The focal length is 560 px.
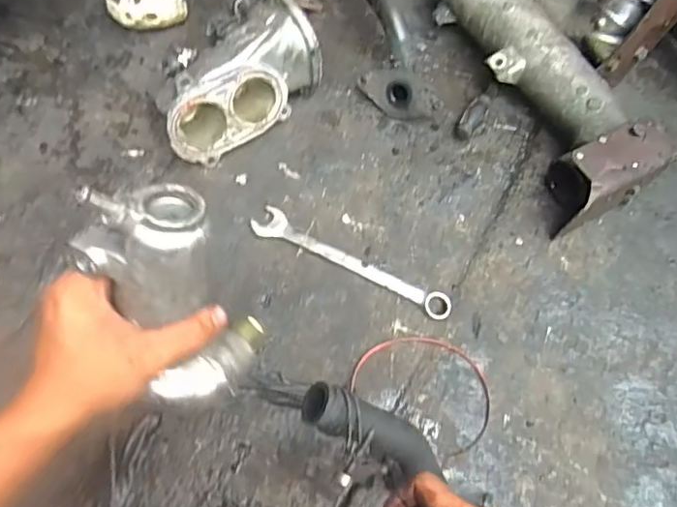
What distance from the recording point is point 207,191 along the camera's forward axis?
73.6 cm

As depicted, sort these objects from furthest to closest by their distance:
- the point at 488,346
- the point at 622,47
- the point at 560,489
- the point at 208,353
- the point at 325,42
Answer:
the point at 325,42
the point at 622,47
the point at 488,346
the point at 560,489
the point at 208,353

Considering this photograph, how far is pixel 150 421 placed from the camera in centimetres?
61.3

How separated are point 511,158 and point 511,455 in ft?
1.285

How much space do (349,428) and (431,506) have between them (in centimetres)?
9.9

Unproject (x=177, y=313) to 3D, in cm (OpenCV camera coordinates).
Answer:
(-10.1, 3.8, 36.2)

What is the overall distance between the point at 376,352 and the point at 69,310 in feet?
1.247

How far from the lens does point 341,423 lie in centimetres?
44.6

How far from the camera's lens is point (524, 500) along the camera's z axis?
0.584m

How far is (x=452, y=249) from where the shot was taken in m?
0.704

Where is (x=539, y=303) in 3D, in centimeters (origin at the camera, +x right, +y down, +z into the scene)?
(24.8, 6.1, 67.1)

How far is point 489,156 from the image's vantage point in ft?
2.493

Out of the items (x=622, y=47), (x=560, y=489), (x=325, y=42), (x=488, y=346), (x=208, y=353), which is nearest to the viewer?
(x=208, y=353)

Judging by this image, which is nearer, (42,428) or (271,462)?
(42,428)

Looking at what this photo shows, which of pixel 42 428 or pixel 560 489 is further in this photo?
pixel 560 489

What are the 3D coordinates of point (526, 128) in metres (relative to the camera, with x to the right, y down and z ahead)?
(0.272, -0.181, 0.782)

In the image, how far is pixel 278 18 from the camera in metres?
0.702

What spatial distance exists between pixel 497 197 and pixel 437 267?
0.136 metres

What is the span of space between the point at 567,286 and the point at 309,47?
445 mm

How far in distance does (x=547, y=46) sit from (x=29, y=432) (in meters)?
0.699

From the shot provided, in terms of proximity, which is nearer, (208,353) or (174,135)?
(208,353)

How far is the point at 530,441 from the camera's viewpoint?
60.7 centimetres

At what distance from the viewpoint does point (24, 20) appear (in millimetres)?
850
